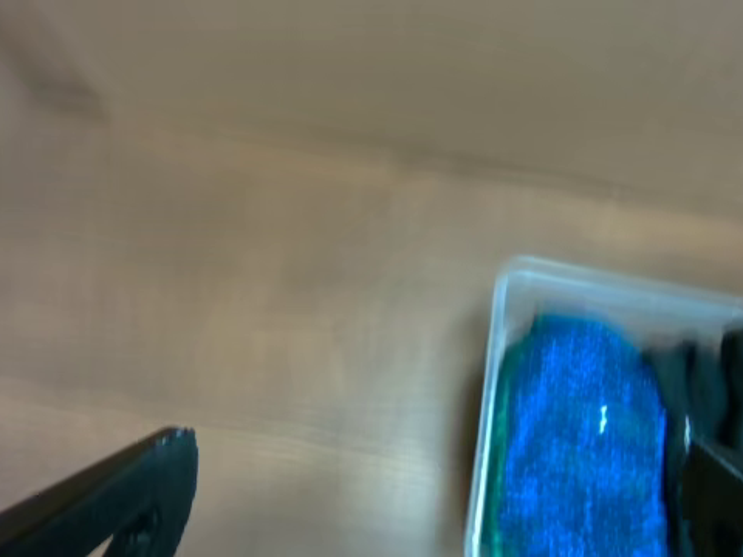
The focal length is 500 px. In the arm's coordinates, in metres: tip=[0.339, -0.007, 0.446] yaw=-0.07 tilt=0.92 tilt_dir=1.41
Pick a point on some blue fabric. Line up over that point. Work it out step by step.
Blue fabric: pixel (581, 508)
Going straight down, the gripper lands at: (379, 513)
Error right in the picture ~ 0.157 m
Error up in the picture ~ 0.003 m
Picture right, in the arm's axes = (cos(yaw), sin(yaw)) = (cos(-0.07), sin(-0.07)) = (0.998, -0.070)
Picture up, in the arm's axes = (-sin(yaw), cos(yaw)) = (0.070, 0.998)
Move = error right * picture right + error up * picture up = 0.157 * (0.998, -0.070) + 0.003 * (0.070, 0.998) = (0.157, -0.008) m
Goal = tip + move = (0.339, -0.007) + (0.157, -0.008) = (0.496, -0.015) m
Distance to move = sqrt(0.157**2 + (-0.008)**2) = 0.157 m
Lined up before the move (within 0.02 m)? 0.157 >= 0.02, so no
